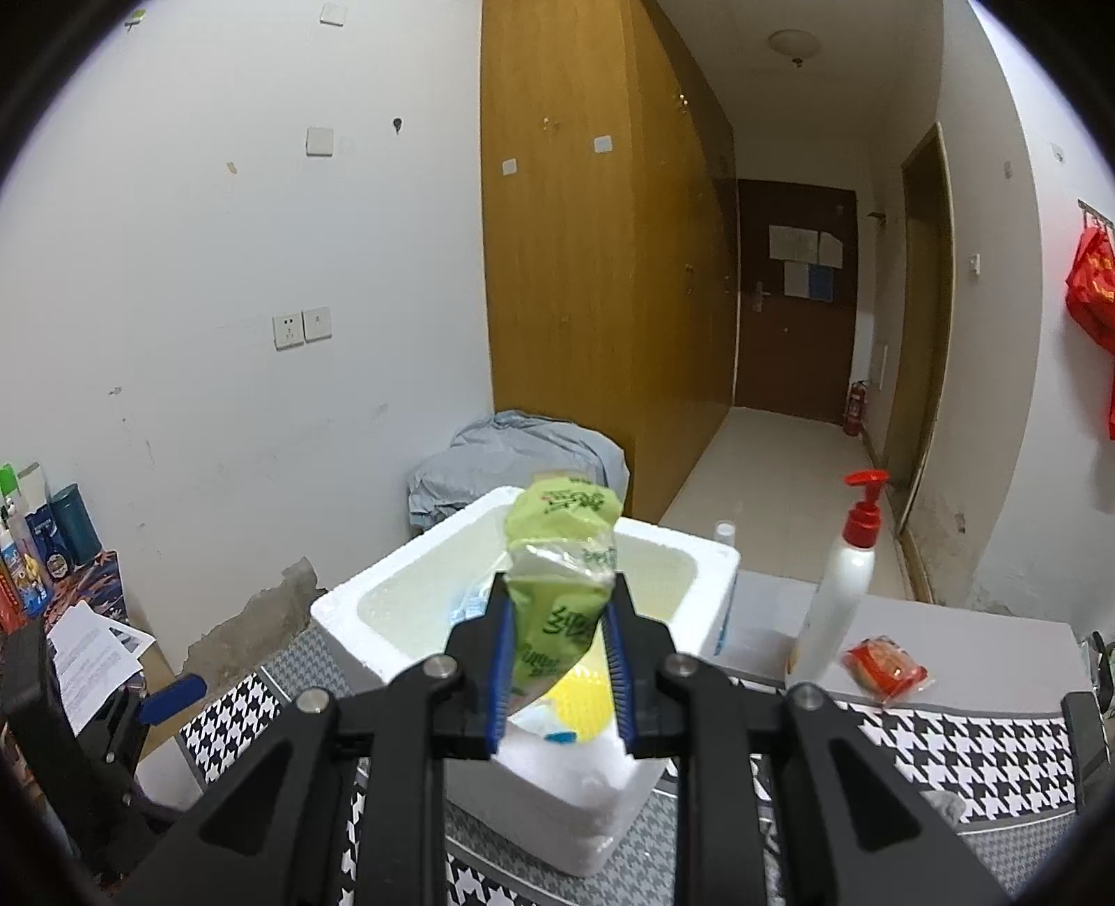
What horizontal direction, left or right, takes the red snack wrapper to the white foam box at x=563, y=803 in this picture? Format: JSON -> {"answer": "left"}
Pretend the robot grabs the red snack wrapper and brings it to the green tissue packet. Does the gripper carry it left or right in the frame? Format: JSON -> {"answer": "left"}
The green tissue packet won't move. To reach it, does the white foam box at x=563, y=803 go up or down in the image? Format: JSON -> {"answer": "up"}
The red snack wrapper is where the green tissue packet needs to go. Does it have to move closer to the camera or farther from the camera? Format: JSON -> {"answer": "farther"}
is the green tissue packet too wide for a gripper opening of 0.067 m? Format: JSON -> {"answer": false}
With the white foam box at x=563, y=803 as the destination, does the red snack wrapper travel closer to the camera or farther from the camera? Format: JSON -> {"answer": "closer"}
